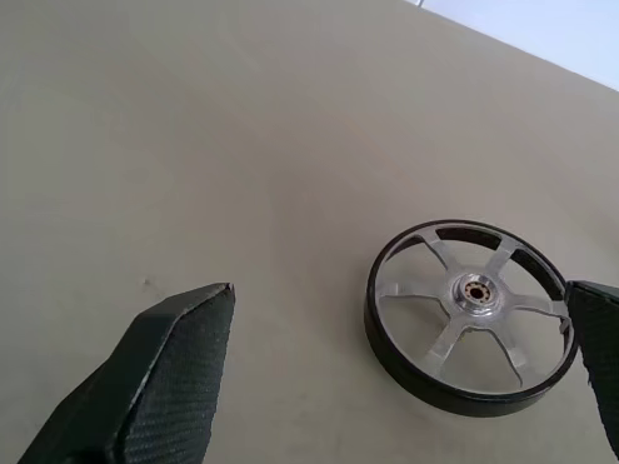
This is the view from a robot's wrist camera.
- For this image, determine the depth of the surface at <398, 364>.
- 195 millimetres
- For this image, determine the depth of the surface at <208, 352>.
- 90 millimetres
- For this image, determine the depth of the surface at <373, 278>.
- 214 millimetres
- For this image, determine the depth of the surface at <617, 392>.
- 76 millimetres
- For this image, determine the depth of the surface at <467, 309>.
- 204 millimetres
